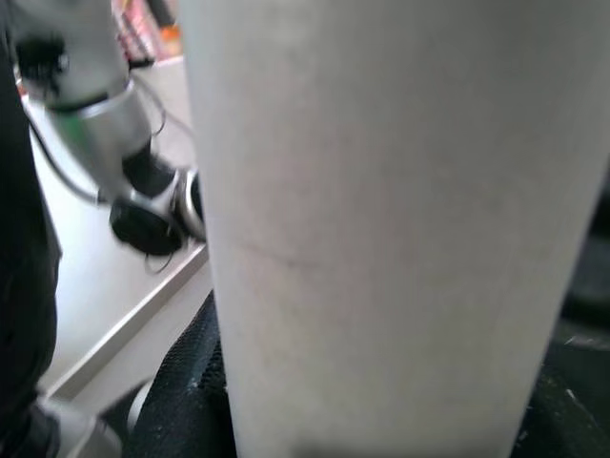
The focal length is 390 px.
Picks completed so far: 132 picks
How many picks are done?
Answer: 132 picks
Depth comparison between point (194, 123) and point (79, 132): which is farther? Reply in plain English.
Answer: Point (79, 132), it's more distant.
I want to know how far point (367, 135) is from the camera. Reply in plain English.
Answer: I'd estimate 4.1 centimeters.
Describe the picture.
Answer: A blurry close-up of a pale, tapered object fills the middle of the view, with a silver and black robot arm and a light surface behind it.
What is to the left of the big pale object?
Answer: A silver and black robot arm is to the left of the big pale object.
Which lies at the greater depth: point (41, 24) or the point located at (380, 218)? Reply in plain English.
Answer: I think point (41, 24).
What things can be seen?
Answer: A large pale tapered object, a robot arm, cables, a light surface, black parts
